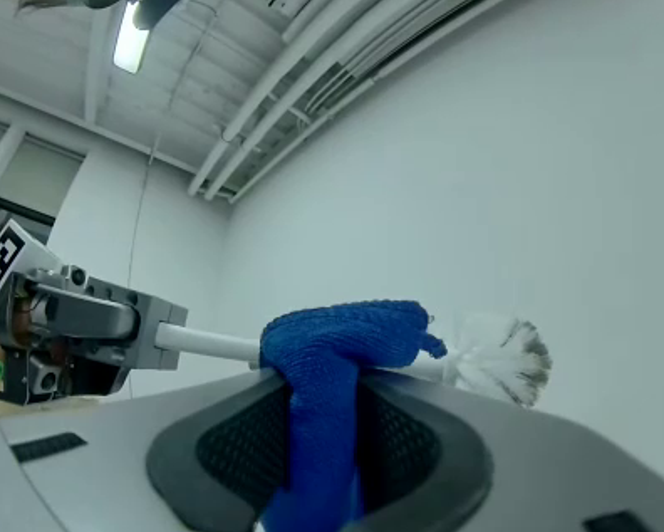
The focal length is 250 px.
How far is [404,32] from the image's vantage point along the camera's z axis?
103.0 centimetres

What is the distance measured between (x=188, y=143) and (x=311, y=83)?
153.8cm

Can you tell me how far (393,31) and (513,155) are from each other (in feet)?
3.260

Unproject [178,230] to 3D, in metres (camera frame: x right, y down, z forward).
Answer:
(-1.465, -0.318, 2.180)

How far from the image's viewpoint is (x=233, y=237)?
7.689ft

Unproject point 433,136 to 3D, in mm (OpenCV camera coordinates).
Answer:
(439, -548, 962)

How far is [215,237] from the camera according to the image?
243.4 cm

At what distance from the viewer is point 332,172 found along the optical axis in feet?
4.698

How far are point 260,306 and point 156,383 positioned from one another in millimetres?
1264

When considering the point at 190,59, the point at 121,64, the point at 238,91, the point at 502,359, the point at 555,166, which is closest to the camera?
the point at 502,359

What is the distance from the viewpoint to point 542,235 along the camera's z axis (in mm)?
608

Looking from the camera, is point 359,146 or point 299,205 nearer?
point 359,146

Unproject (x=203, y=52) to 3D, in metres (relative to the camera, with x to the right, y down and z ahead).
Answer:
(-0.910, -1.488, 1.313)

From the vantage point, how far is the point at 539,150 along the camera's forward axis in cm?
63.7

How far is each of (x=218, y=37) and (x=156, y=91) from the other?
756 mm

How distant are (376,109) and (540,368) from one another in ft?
4.867

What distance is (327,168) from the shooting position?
57.93 inches

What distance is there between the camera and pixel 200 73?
4.784 ft

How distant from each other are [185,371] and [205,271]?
0.948 metres

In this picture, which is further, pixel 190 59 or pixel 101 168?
pixel 101 168

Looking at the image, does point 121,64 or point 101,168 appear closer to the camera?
point 121,64

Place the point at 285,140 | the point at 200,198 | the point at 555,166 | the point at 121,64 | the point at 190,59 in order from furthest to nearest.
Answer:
the point at 200,198 > the point at 285,140 > the point at 190,59 > the point at 121,64 > the point at 555,166

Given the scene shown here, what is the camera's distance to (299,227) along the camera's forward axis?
5.056 ft
